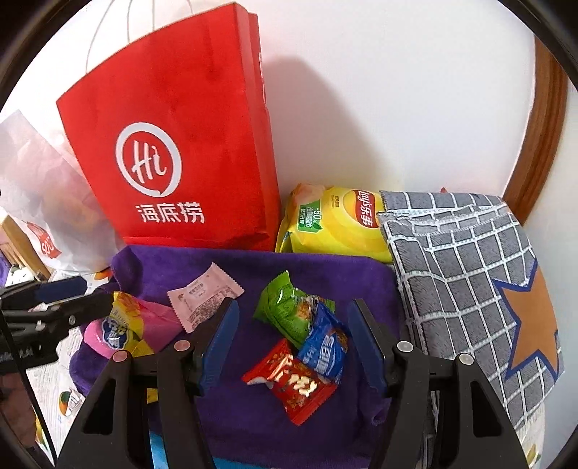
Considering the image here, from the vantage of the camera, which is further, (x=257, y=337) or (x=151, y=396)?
(x=257, y=337)

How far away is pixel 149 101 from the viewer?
12.1 centimetres

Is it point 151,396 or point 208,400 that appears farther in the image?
point 208,400

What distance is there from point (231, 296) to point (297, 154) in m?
0.202

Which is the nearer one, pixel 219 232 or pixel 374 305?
pixel 374 305

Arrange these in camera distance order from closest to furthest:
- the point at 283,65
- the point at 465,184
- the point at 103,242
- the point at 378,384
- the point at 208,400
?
the point at 378,384, the point at 208,400, the point at 283,65, the point at 103,242, the point at 465,184

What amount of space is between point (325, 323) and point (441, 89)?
329 millimetres

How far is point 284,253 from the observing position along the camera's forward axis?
24.1cm

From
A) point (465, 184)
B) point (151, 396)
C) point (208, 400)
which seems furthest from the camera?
point (465, 184)

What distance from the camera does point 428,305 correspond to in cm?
16.1

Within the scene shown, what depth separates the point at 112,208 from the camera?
0.211 metres

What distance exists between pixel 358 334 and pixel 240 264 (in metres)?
0.178

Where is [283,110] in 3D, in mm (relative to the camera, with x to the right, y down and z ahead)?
(-13, -170, 243)

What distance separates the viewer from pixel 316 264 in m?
0.236

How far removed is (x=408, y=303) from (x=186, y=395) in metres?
0.184

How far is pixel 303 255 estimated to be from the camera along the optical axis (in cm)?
23.8

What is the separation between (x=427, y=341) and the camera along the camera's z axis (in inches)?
5.75

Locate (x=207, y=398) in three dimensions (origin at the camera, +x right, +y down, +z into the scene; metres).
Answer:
(-0.081, 0.145, 0.162)

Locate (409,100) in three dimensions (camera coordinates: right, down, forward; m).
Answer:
(0.153, -0.191, 0.217)

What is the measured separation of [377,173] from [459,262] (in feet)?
0.566

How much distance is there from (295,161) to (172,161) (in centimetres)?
17.4

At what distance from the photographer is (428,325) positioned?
152 mm

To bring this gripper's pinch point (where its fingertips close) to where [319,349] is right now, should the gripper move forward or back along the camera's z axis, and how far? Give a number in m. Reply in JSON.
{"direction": "forward", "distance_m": 0.033}

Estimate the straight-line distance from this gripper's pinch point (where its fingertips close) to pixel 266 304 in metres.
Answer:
0.072

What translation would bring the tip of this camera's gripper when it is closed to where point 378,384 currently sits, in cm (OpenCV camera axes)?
(3.0, 1.4, -6.4)

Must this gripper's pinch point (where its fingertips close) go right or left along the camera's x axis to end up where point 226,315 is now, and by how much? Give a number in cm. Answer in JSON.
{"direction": "left", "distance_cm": 3.1}

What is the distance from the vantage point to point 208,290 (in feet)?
0.740
